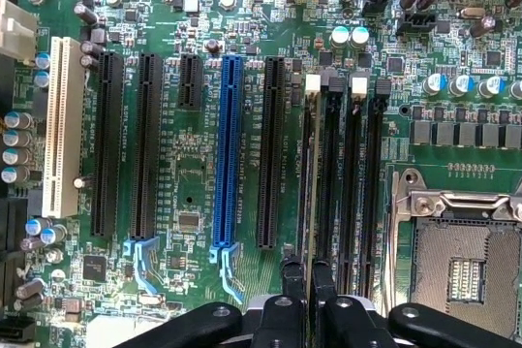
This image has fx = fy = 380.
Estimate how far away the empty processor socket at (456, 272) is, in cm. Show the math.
True span ≈ 4.9 cm
Endpoints: (413, 267), (517, 280)
Span in the image = √((517 − 413)² + (280 − 267)²) = 105 px
Distance from the camera = focal length × true span / span in the image = 380 × 4.9 / 105 = 17.7 cm
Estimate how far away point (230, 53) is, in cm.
19.0
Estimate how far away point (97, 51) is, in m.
0.188
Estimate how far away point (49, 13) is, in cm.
19.5
